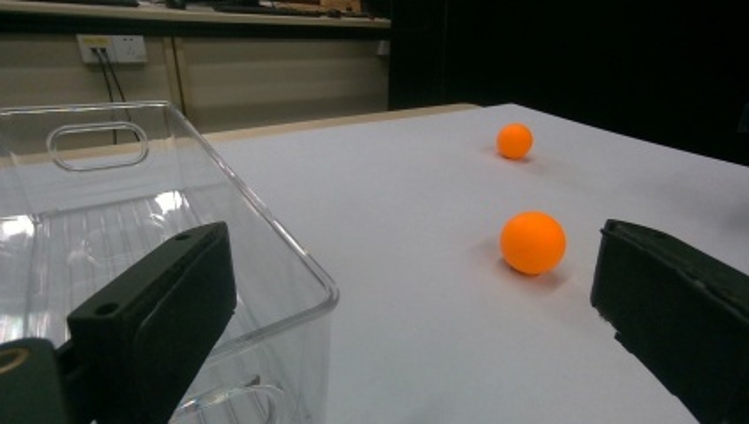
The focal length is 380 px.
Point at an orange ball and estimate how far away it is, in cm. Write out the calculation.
Pixel: (532, 237)
Opposite edges: (532, 212), (532, 274)
Size in the image = 274 − 212 = 62 px
Physical size ≈ 3.8 cm
Distance from the camera = focal length × physical size ÷ size in the image = 380 × 3.8 ÷ 62 = 23.3 cm
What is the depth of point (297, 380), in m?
0.119
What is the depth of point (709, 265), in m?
0.062
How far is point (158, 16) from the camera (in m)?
1.210
